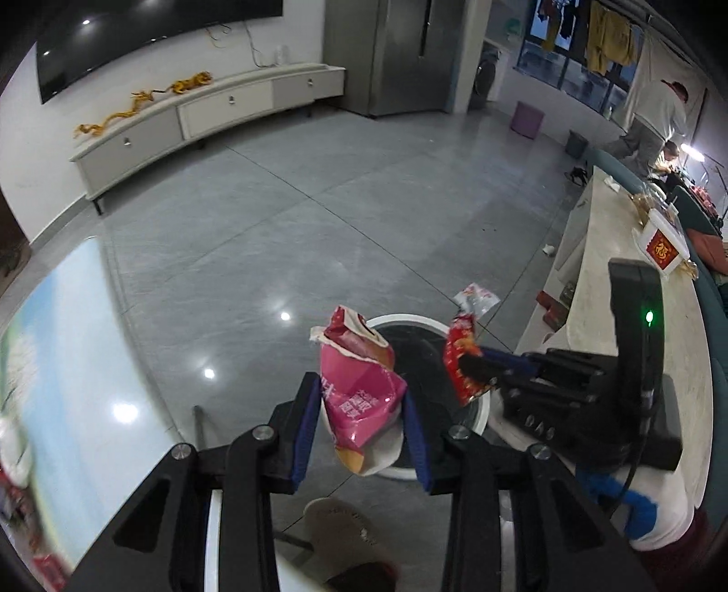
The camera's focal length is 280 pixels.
Input: How much distance separates the camera from the glossy floor @ <282, 237>?
1: 19.2 inches 2: 65.2 inches 3: 120.0 inches 4: 35.4 inches
Output: 4
Input: Find the depth of point <496, 285>.
1: 13.9 inches 2: 8.9 inches 3: 33.8 inches 4: 21.6 inches
Output: 3
Input: Depth estimate for point <197, 265>, please.
1: 50.8 inches 2: 31.8 inches
Output: 2
